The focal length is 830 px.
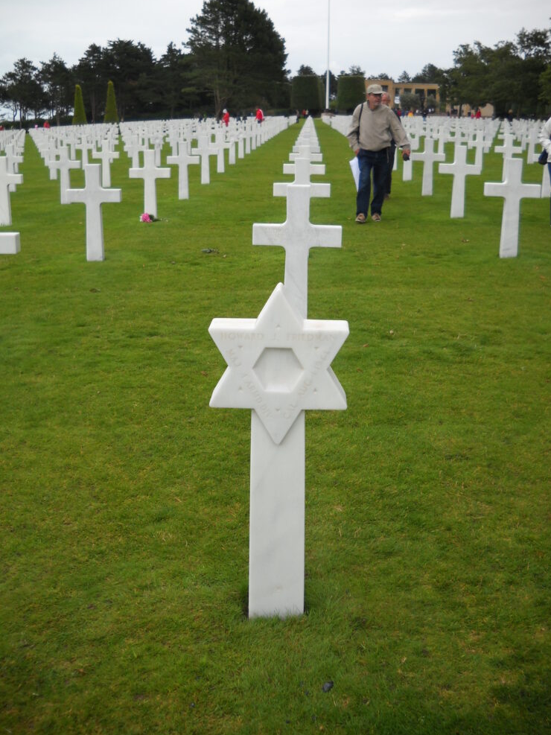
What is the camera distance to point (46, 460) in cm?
437

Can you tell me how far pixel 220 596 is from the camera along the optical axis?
124 inches

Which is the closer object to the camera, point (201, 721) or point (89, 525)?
point (201, 721)

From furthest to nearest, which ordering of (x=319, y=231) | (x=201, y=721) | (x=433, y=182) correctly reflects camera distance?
1. (x=433, y=182)
2. (x=319, y=231)
3. (x=201, y=721)

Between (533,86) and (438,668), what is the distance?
166 feet

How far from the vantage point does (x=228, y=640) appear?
2.92 metres

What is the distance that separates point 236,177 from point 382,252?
9593mm

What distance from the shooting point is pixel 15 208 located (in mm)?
14675

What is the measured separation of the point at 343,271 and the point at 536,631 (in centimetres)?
603

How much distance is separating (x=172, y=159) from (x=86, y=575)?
11.9 m

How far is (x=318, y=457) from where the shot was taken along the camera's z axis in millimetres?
4358

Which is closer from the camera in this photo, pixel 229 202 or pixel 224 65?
pixel 229 202

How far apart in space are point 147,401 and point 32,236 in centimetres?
713

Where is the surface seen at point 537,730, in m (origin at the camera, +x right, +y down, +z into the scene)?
(0.80, 1.11, 2.52)

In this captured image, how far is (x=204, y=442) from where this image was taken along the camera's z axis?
4548 millimetres

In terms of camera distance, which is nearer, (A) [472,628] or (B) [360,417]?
(A) [472,628]

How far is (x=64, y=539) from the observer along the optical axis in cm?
359

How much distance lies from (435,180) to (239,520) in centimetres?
1534

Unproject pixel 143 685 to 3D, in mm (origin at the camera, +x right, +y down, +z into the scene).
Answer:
(-435, 1046, 2716)

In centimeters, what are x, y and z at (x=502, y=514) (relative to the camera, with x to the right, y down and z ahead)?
(104, 67, 378)

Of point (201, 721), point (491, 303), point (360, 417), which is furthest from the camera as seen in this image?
point (491, 303)

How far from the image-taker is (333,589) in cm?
321

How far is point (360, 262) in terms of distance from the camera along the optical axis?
909 centimetres
